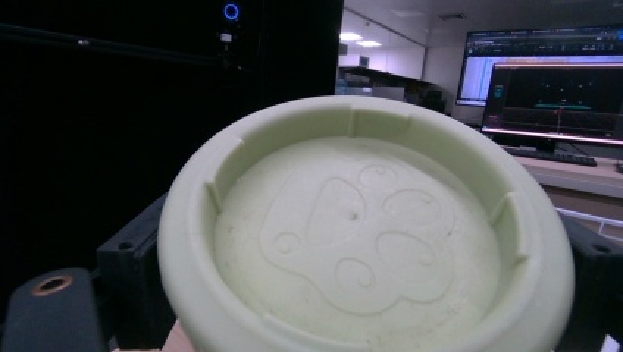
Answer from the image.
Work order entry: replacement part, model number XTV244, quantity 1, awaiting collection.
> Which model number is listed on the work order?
The model number listed is XTV244.
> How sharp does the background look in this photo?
Slightly soft and grainy
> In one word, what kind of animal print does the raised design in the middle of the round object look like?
Paw
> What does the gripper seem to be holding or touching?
A round, pale green dish-like object
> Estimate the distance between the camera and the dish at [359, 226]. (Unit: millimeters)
87 mm
